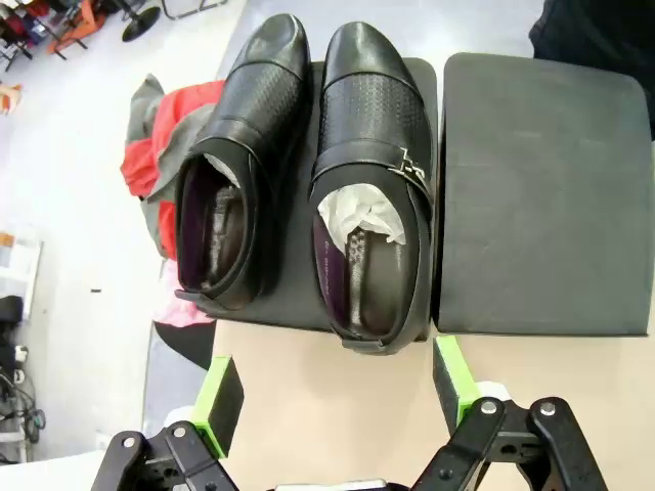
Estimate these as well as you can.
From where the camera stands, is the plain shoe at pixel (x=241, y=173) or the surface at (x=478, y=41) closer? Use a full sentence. In this photo, of the plain shoe at pixel (x=241, y=173) and the surface at (x=478, y=41), the one closer to the camera is the plain shoe at pixel (x=241, y=173).
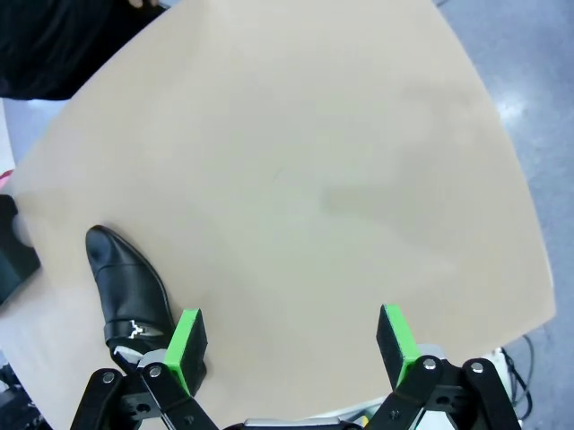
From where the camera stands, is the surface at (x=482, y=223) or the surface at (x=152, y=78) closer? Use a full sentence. In this photo, of the surface at (x=482, y=223) and the surface at (x=152, y=78), the one closer to the camera is the surface at (x=482, y=223).
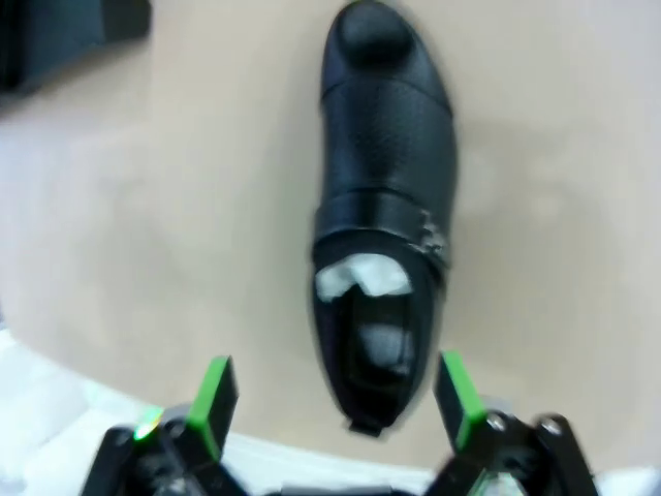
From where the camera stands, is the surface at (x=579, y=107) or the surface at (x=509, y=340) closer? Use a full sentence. In this photo, of the surface at (x=579, y=107) and the surface at (x=509, y=340), the one closer to the camera is the surface at (x=579, y=107).
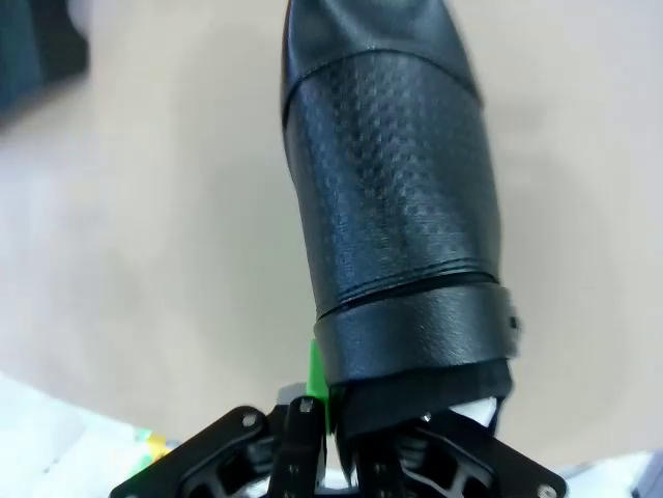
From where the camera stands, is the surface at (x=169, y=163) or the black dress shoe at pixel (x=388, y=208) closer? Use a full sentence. In this photo, of the surface at (x=169, y=163) and the black dress shoe at pixel (x=388, y=208), the one closer to the camera is the black dress shoe at pixel (x=388, y=208).
